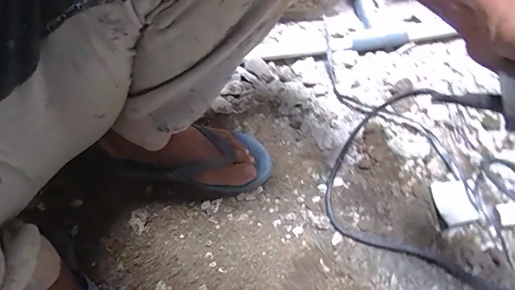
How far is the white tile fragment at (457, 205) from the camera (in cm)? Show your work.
Endpoints: (437, 181), (450, 228)
True span ≈ 6.5 cm
Span in pixels = √((450 − 437)² + (228 − 181)²) = 49 px
Focal length ≈ 360 px
Distance from the camera = focal length × true span / span in pixels = 360 × 6.5 / 49 = 47.8 cm
